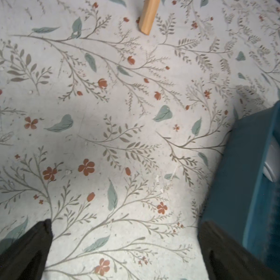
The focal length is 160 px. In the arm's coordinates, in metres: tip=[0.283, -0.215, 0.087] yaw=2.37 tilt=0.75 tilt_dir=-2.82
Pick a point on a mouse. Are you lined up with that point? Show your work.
Mouse: at (272, 162)
Going straight down, the gripper lands at: (94, 203)
Error right in the image ≈ 0.279 m
Error up in the image ≈ 0.042 m
Image right, in the arm's axes = (cos(yaw), sin(yaw)) = (cos(2.37), sin(2.37)) = (-0.717, 0.697)
Image up, in the arm's axes = (-sin(yaw), cos(yaw)) = (-0.697, -0.717)
Move = error right × image right + error up × image up = 0.279 × (-0.717, 0.697) + 0.042 × (-0.697, -0.717) = (-0.229, 0.164) m
Target = tip + move = (0.283, -0.215) + (-0.229, 0.164) = (0.054, -0.051) m
Length of the move = √((-0.229)² + 0.164²) = 0.282 m
Lined up (within 0.02 m)? 0.282 ≥ 0.02, so no
